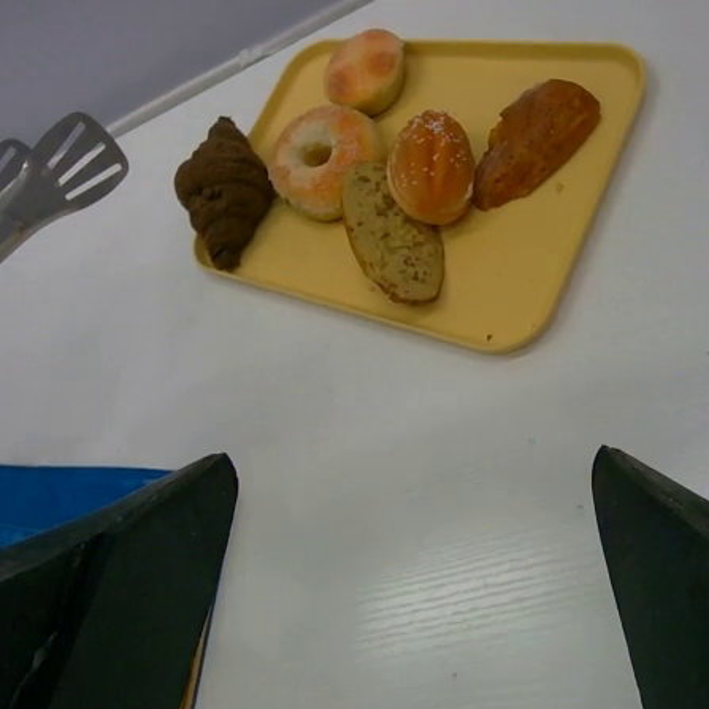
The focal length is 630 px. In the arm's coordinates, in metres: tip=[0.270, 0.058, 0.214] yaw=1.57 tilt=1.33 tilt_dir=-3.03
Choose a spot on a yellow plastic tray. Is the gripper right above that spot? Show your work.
Yellow plastic tray: pixel (511, 254)
Where the gripper would land: (583, 573)
Error right in the image ≈ -0.021 m
Error up in the image ≈ 0.188 m
Image right, in the arm's axes = (cos(yaw), sin(yaw)) = (cos(1.57), sin(1.57)) = (0.001, 1.000)
Image up, in the arm's axes = (-sin(yaw), cos(yaw)) = (-1.000, 0.001)
Move = error right × image right + error up × image up = -0.021 × (0.001, 1.000) + 0.188 × (-1.000, 0.001) = (-0.188, -0.021) m
New position = tip + move = (0.270, 0.058) + (-0.188, -0.021) = (0.082, 0.037) m
Length of the move = √((-0.188)² + (-0.021)²) = 0.189 m
Lined up (within 0.02 m)? 0.189 ≥ 0.02, so no
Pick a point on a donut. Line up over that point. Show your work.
Donut: pixel (327, 138)
Where the gripper would land: (583, 573)
Error right in the image ≈ -0.135 m
Error up in the image ≈ 0.294 m
Image right, in the arm's axes = (cos(yaw), sin(yaw)) = (cos(1.57), sin(1.57)) = (0.001, 1.000)
Image up, in the arm's axes = (-sin(yaw), cos(yaw)) = (-1.000, 0.001)
Move = error right × image right + error up × image up = -0.135 × (0.001, 1.000) + 0.294 × (-1.000, 0.001) = (-0.294, -0.135) m
New position = tip + move = (0.270, 0.058) + (-0.294, -0.135) = (-0.024, -0.077) m
Length of the move = √((-0.294)² + (-0.135)²) = 0.324 m
Lined up before moving (within 0.02 m)? 0.324 ≥ 0.02, so no
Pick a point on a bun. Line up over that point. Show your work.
Bun: pixel (433, 165)
Where the gripper would land: (583, 573)
Error right in the image ≈ -0.051 m
Error up in the image ≈ 0.229 m
Image right, in the arm's axes = (cos(yaw), sin(yaw)) = (cos(1.57), sin(1.57)) = (0.001, 1.000)
Image up, in the arm's axes = (-sin(yaw), cos(yaw)) = (-1.000, 0.001)
Move = error right × image right + error up × image up = -0.051 × (0.001, 1.000) + 0.229 × (-1.000, 0.001) = (-0.229, -0.051) m
New position = tip + move = (0.270, 0.058) + (-0.229, -0.051) = (0.041, 0.007) m
Length of the move = √((-0.229)² + (-0.051)²) = 0.235 m
Lined up before moving (within 0.02 m)? 0.235 ≥ 0.02, so no
